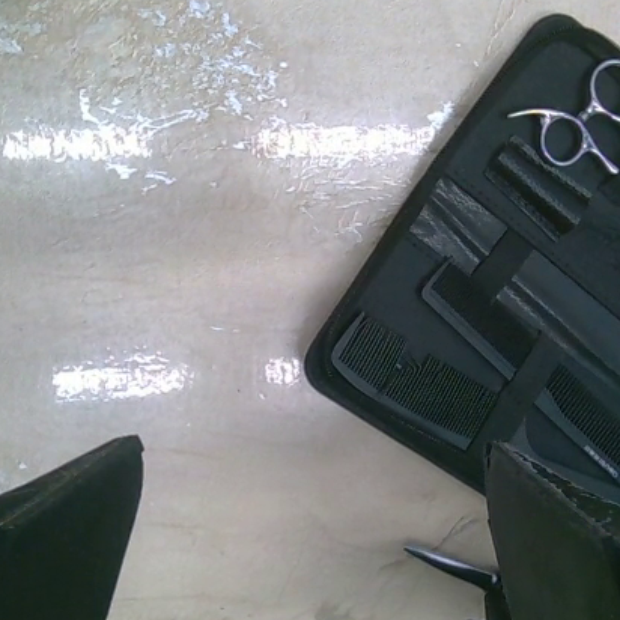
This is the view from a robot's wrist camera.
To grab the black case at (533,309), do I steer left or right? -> Right, I think.
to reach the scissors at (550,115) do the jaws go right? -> Yes
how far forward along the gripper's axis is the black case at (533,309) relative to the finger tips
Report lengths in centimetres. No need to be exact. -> About 14 centimetres along the axis.
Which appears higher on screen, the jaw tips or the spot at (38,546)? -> In the image, the jaw tips appear higher than the spot at (38,546).
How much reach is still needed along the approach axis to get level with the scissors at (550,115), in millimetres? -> 188 millimetres along the approach axis.
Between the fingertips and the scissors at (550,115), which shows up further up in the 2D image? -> In the 2D image, the scissors at (550,115) appears further up.
